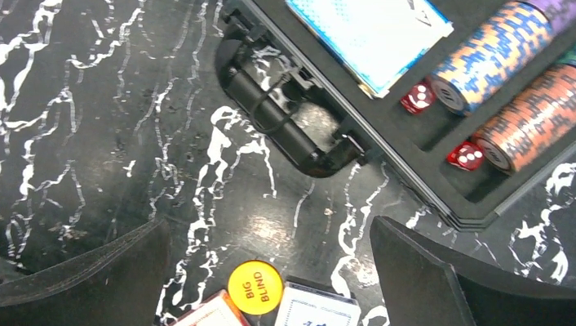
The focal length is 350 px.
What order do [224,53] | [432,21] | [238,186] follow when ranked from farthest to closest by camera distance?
[238,186]
[224,53]
[432,21]

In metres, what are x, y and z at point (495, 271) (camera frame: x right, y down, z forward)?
(0.051, 0.027, 0.087)

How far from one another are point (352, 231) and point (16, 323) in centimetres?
27.4

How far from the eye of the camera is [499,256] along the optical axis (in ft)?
1.00

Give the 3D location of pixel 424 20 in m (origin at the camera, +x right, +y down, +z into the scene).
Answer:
(0.090, -0.094, 0.238)

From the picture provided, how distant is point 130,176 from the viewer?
0.32m

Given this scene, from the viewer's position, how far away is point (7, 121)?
1.056ft

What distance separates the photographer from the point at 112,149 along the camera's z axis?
12.52 inches

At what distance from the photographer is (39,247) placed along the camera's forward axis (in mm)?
325

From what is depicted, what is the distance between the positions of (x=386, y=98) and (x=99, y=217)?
0.892ft

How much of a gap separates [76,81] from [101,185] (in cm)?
9.7

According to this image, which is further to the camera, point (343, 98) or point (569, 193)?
point (569, 193)

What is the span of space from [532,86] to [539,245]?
5.63 inches

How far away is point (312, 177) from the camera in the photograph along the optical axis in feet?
1.02

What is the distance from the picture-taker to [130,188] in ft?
1.04

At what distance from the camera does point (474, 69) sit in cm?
23.2

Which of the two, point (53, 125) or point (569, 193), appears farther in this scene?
point (53, 125)
